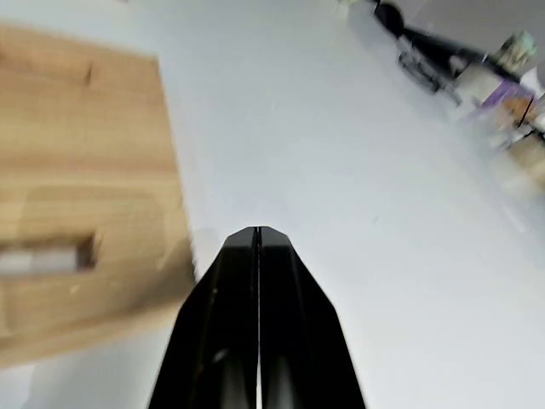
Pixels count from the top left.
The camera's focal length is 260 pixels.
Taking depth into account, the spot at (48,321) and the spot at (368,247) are 0.173 m apart.
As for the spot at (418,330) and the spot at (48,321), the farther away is the spot at (418,330).
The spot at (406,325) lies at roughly 0.161 m from the camera.
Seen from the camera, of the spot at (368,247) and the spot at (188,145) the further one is the spot at (368,247).
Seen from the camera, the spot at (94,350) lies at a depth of 0.090 m.
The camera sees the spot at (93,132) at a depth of 0.110 m.
